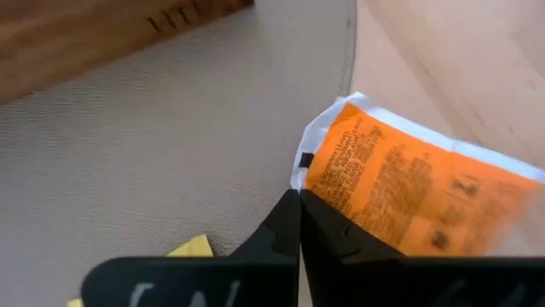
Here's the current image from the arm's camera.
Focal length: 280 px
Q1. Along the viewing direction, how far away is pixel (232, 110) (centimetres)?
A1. 12.6 cm.

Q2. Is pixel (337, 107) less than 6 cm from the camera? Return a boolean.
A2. False

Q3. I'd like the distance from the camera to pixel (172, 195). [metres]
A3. 0.120 m.

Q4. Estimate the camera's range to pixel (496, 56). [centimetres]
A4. 12.3 cm.

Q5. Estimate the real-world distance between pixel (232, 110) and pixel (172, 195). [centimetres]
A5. 4.6 cm.

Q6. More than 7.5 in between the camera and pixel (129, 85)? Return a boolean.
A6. False

